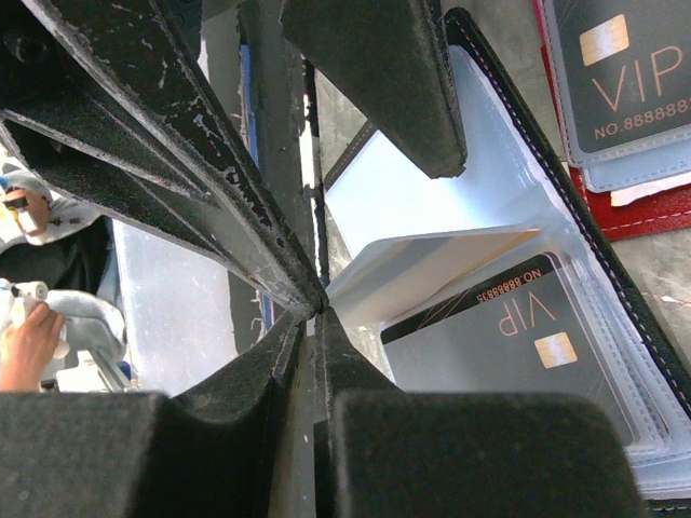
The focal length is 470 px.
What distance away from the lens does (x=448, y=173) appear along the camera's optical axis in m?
0.14

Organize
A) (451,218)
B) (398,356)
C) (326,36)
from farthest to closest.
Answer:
(398,356) > (451,218) > (326,36)

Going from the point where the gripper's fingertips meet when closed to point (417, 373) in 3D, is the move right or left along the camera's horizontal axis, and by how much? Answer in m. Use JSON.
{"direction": "right", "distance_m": 0.040}

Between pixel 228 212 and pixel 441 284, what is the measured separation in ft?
0.30

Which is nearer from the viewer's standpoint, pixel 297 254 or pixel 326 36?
pixel 297 254

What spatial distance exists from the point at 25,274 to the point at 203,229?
1017mm

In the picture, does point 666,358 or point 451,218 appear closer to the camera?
point 666,358

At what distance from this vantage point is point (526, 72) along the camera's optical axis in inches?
5.69

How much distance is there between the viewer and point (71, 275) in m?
0.97

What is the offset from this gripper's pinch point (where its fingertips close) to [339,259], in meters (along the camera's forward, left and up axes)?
(0.086, -0.008, 0.018)

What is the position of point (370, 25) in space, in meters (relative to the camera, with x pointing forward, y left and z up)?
(0.127, -0.007, 0.064)

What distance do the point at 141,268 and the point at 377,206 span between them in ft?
1.48

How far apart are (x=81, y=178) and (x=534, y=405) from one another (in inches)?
4.75

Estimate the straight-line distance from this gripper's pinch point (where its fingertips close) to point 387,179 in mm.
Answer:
73

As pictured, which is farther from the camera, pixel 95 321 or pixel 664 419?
pixel 95 321

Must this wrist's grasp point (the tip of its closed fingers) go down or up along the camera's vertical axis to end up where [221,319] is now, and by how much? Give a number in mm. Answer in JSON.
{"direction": "down", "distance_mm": 30}

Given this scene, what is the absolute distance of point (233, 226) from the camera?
10.6 centimetres

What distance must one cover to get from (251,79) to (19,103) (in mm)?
200

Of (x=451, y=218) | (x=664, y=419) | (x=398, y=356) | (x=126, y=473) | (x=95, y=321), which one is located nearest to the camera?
(x=126, y=473)

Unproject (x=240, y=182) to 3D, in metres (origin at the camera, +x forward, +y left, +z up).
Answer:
(0.091, 0.021, 0.015)

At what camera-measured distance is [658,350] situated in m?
0.12

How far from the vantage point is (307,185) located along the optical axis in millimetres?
250

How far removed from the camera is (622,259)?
129mm

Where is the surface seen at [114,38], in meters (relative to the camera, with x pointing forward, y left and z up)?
(0.071, 0.036, 0.034)

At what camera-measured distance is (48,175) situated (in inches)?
4.50

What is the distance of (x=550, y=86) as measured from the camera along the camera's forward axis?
5.38 inches

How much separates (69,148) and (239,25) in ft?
0.68
